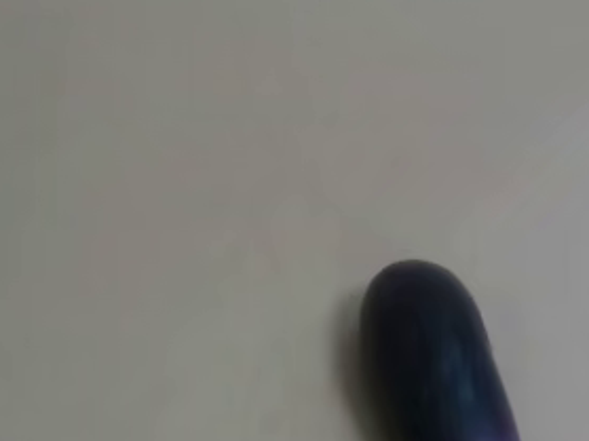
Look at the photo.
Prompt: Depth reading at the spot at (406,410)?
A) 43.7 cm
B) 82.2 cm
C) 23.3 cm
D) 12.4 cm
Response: A)

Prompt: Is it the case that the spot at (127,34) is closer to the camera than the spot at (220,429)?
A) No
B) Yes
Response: A)

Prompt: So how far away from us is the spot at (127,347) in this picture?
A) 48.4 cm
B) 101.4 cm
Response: A)

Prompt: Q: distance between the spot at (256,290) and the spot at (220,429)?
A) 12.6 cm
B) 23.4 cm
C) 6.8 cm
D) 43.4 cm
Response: C)

